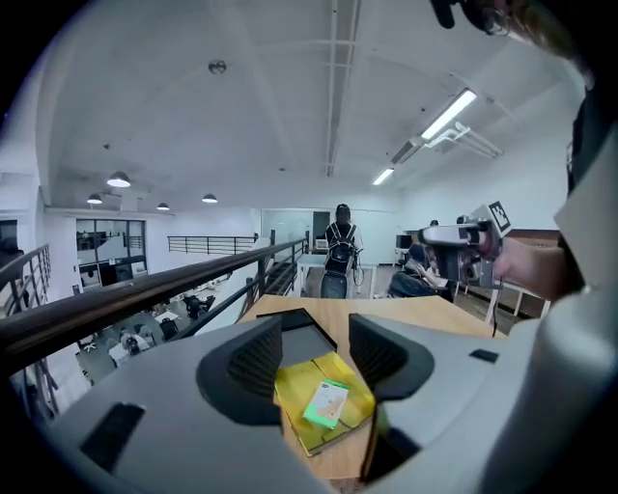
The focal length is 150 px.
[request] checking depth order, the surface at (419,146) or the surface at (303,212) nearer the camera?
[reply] The surface at (419,146)
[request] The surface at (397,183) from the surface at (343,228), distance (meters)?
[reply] 4.61 meters
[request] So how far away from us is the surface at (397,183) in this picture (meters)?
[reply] 4.80 meters
